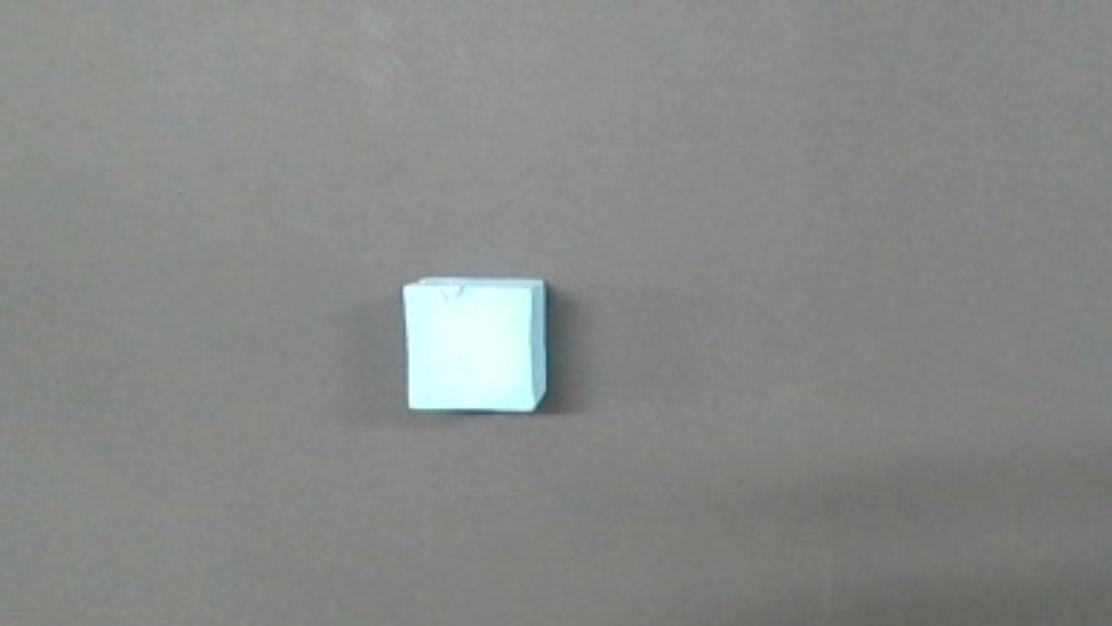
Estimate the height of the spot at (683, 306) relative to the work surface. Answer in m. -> 0.000 m
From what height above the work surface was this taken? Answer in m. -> 0.585 m
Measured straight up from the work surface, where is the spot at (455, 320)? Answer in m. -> 0.060 m
